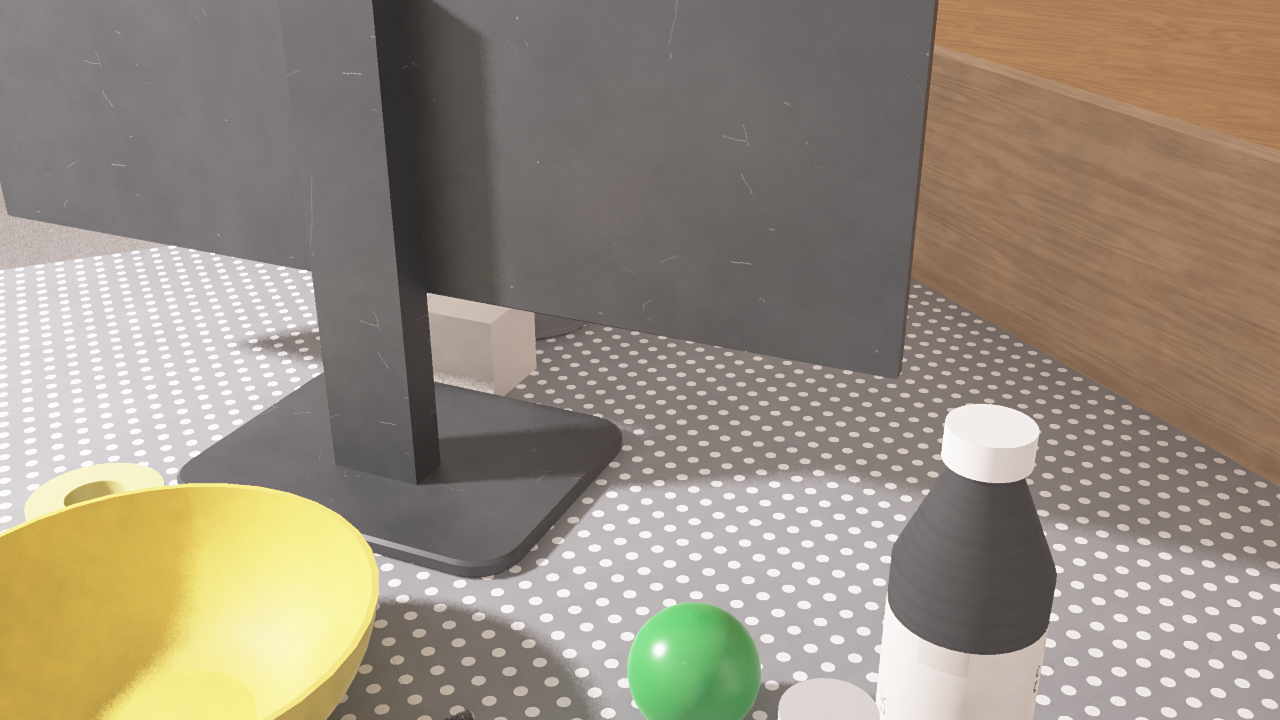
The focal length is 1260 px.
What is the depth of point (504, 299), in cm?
65.7
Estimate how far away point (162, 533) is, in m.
0.59
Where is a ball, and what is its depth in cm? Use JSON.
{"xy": [694, 665], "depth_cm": 50.5}
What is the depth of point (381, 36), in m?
0.60
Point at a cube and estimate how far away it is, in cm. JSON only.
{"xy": [480, 344], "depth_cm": 79.5}
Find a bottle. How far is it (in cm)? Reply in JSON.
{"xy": [970, 581], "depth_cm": 41.3}
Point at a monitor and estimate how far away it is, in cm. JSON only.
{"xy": [486, 197], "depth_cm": 63.6}
